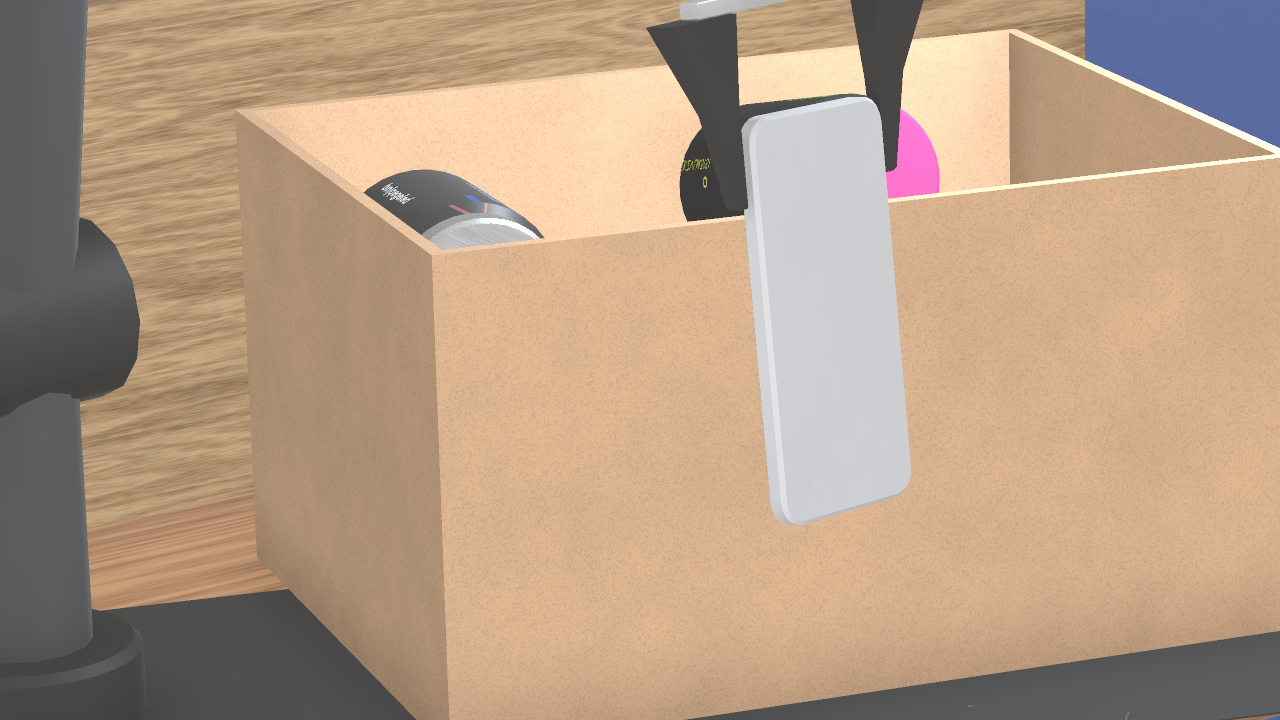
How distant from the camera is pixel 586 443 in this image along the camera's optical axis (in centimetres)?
212.8

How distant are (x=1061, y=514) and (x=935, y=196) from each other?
6.36 inches

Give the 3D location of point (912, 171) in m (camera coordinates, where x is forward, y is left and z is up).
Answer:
(2.291, -0.124, 0.086)

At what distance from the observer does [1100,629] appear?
2.237 m

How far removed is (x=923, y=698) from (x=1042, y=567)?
3.21 inches

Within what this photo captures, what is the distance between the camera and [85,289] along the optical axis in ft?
7.009

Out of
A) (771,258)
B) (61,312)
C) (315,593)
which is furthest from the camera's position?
(315,593)

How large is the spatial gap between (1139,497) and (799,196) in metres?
0.529

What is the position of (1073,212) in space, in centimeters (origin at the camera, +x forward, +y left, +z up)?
(218.1, -18.8, 6.4)

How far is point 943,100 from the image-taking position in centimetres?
247.3

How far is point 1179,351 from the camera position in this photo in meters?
2.216

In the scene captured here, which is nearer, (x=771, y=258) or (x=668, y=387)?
(x=771, y=258)

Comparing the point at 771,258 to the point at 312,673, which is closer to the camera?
the point at 771,258

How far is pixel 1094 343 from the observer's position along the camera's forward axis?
7.220ft

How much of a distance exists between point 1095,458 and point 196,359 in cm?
65.5

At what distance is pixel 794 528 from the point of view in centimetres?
217.2

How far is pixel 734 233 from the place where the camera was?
83.76 inches
